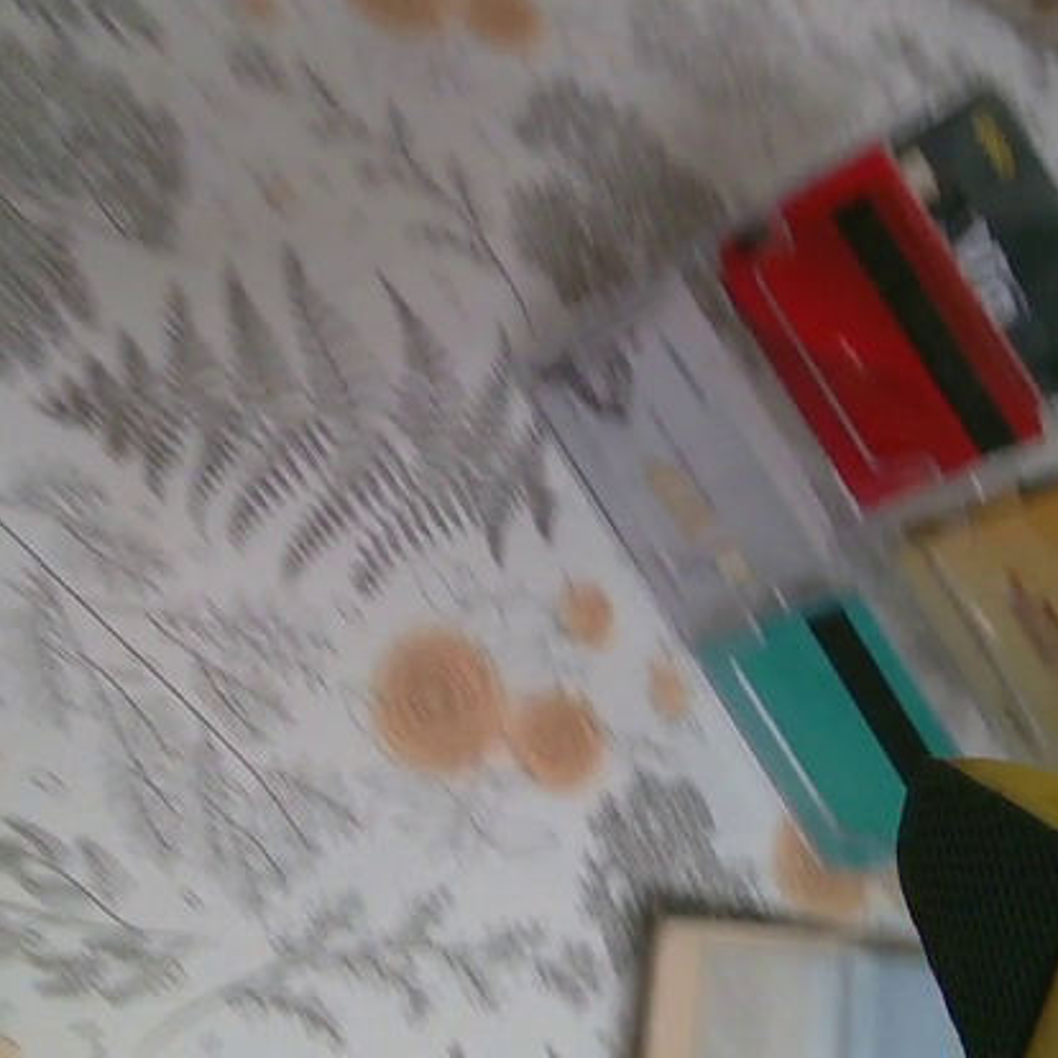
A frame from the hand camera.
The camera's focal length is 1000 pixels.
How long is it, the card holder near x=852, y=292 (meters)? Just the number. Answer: 0.092
